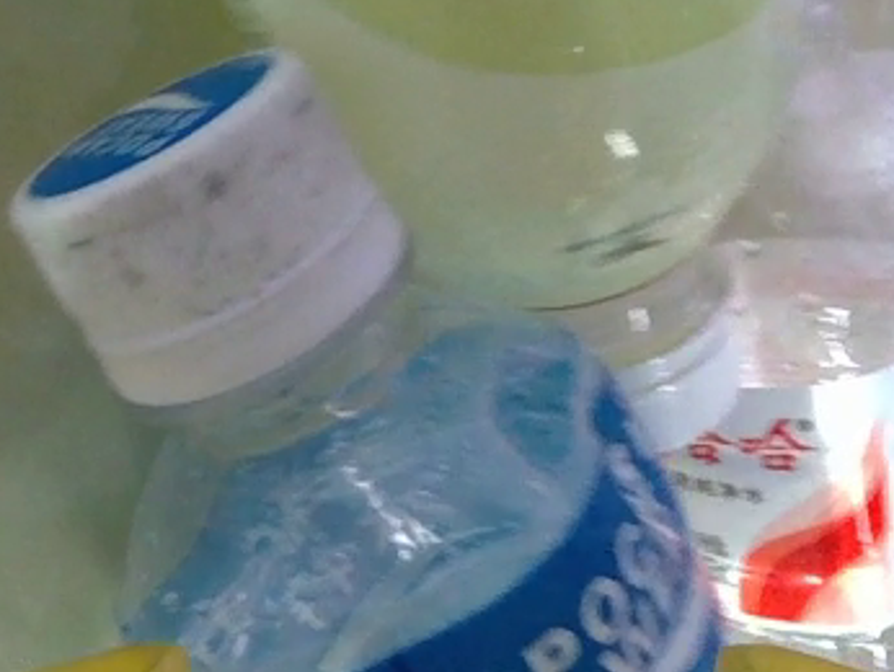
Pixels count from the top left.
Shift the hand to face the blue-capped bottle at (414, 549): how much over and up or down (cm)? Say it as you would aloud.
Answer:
Left: zero centimetres, then up: one centimetre
